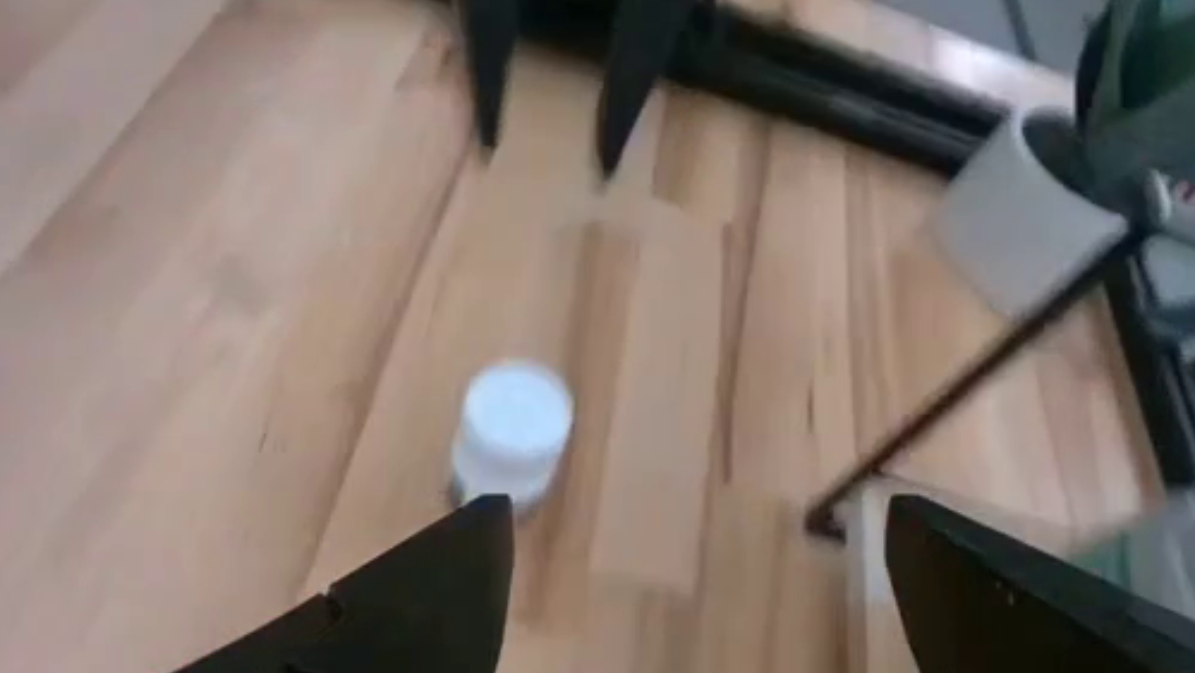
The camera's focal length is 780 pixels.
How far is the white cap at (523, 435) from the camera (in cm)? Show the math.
Real span ≈ 3.1 cm
Edge pixels: (461, 422), (564, 445)
Apparent span = √((564 − 461)² + (445 − 422)²) = 106 px
Distance from the camera = focal length × real span / apparent span = 780 × 3.1 / 106 = 22.8 cm
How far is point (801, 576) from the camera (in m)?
0.308
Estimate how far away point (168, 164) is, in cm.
32.6
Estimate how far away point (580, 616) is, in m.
0.274
